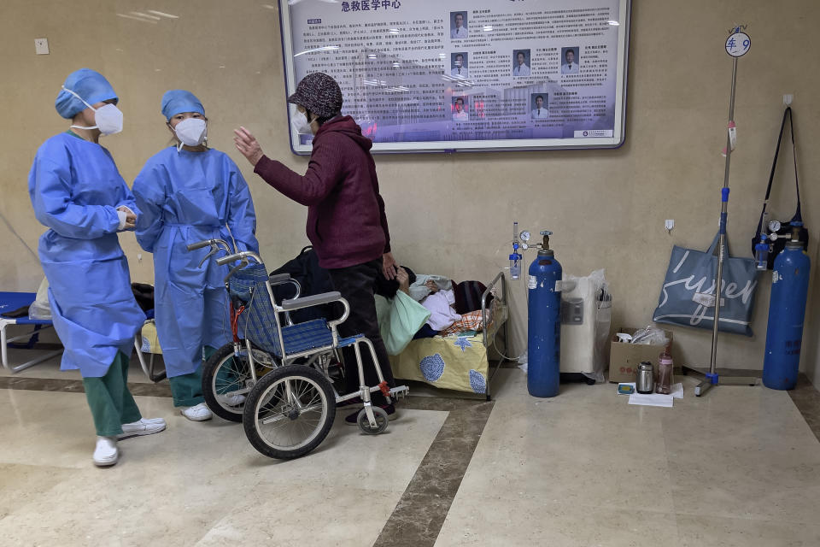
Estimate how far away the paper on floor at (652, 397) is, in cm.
316.2
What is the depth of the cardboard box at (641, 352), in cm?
336.1
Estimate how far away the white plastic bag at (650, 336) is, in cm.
344.7
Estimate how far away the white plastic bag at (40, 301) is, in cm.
385.5
